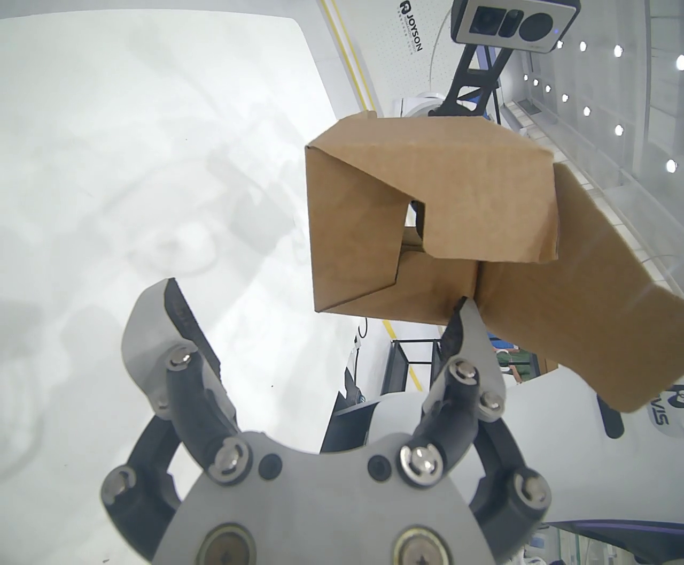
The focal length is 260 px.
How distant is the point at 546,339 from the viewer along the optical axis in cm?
9.1

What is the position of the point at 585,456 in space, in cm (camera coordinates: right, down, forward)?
(34.0, 22.3, 30.2)

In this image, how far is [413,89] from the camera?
242.3 cm

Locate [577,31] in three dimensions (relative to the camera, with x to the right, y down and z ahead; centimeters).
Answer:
(403.7, -410.6, 345.8)

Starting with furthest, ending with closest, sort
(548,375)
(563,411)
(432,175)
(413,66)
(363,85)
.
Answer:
(363,85), (413,66), (548,375), (563,411), (432,175)

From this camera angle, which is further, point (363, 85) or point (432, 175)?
point (363, 85)

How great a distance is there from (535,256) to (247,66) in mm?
464

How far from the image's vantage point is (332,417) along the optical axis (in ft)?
2.781

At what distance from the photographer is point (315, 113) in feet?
1.729

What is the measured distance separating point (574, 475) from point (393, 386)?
6.304ft

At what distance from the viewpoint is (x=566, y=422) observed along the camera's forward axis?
1.126 feet

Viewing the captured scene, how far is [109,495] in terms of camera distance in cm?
5.8

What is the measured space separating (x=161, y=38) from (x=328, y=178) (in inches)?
13.00

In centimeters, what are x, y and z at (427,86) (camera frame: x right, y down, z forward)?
(96.7, -192.5, 236.7)

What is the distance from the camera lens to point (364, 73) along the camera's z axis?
2.481 meters

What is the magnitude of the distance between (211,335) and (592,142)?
21.782ft

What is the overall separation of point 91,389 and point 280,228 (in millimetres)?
293

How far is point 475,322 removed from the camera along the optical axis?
104 mm

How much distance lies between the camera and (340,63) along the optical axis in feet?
7.378

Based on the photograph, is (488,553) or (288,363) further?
(288,363)

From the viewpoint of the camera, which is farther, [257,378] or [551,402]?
[551,402]

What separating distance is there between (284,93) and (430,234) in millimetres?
486

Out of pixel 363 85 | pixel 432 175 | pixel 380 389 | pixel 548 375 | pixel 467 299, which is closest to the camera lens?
pixel 432 175
